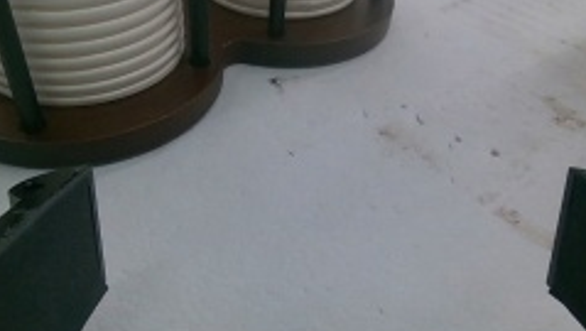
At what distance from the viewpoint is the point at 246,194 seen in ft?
0.551

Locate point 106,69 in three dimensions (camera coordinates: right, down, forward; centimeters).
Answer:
(-6.0, -3.1, 17.1)

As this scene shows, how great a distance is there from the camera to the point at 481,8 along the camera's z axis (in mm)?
282

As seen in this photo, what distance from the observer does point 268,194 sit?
16.9 cm

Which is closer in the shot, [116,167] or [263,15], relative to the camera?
[116,167]

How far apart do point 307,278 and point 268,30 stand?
0.371 feet

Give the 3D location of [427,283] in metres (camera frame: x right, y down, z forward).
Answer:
(0.037, 0.033, 0.148)

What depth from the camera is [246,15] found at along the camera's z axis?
0.755 ft

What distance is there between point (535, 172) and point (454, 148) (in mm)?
29

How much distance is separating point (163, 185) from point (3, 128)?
53 mm

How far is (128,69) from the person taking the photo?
177 mm

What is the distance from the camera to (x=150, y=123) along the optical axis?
0.572 feet

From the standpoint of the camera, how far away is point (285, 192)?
17.0cm

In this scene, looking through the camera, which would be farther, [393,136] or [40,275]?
[393,136]

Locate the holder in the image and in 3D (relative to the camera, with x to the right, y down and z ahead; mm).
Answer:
(128, 118), at (-54, -15, 174)

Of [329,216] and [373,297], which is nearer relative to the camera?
[373,297]

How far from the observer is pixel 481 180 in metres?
0.183

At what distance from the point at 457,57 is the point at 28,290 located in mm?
215
